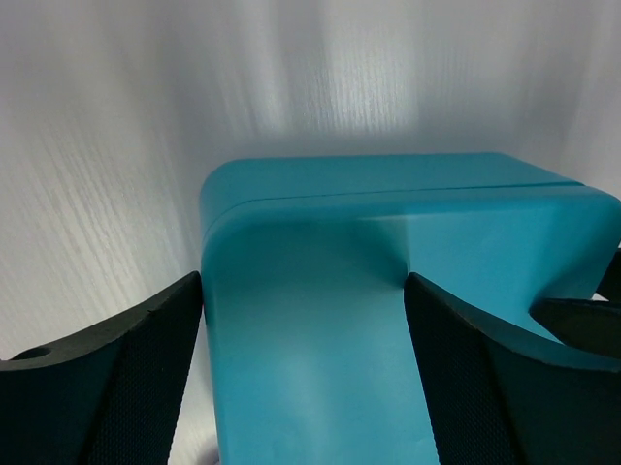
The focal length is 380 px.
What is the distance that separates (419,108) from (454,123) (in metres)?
0.023

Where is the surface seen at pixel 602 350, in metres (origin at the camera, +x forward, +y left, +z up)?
(0.156, -0.120, -0.048)

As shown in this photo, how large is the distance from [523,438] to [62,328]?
20.6 centimetres

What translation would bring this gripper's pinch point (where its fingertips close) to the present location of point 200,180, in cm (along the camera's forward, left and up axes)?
(2.7, 4.8, 4.3)

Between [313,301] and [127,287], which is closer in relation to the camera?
[313,301]

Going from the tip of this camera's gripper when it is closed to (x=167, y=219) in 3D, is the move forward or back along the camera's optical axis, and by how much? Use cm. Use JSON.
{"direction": "forward", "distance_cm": 3.1}

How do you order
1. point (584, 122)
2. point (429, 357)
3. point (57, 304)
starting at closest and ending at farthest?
1. point (429, 357)
2. point (57, 304)
3. point (584, 122)

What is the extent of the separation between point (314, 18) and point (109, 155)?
104mm

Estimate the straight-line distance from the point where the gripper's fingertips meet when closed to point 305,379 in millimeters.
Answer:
41

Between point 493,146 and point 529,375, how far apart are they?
17.5 centimetres

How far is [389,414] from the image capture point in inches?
7.03

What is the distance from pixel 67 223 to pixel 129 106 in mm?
61

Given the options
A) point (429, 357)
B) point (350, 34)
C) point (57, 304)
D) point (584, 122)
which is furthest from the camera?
point (584, 122)

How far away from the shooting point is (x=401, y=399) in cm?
17.5

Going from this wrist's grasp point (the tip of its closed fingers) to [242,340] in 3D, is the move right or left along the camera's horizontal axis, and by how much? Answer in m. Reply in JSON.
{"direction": "left", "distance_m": 0.022}

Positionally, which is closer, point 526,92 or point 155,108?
point 155,108

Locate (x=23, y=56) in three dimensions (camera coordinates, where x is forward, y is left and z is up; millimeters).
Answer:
(138, 106, 65)

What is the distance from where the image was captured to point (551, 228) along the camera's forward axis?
6.08 inches

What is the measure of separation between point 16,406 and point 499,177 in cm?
17.3

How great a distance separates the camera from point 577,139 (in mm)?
223

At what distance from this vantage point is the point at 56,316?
0.187m

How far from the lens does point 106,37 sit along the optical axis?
142 mm

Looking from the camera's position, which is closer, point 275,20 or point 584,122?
point 275,20

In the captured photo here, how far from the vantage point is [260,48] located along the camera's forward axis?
0.158m

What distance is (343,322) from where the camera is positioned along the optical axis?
0.478 ft

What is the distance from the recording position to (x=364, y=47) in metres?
0.169

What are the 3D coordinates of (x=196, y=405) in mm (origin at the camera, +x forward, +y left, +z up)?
(238, 72, -108)
